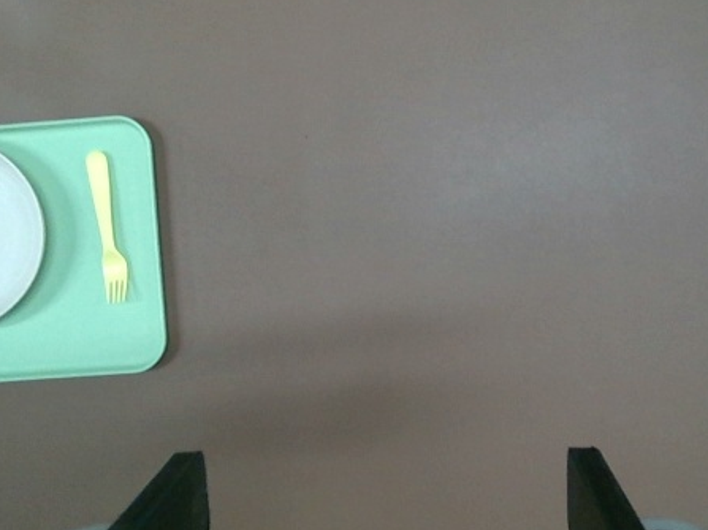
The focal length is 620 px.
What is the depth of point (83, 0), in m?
0.635
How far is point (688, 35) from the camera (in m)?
0.618
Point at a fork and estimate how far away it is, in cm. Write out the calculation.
Position in the image: (113, 263)
Opposite edges: (97, 150), (120, 302)
Size in pixels = sqrt((120 - 97)^2 + (302 - 150)^2) = 154 px
Actual size ≈ 15.9 cm
Distance = focal length * actual size / size in pixels = 620 * 15.9 / 154 = 64.0 cm
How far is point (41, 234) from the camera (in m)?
0.631
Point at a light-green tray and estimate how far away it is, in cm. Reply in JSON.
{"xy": [64, 331], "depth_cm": 63.6}
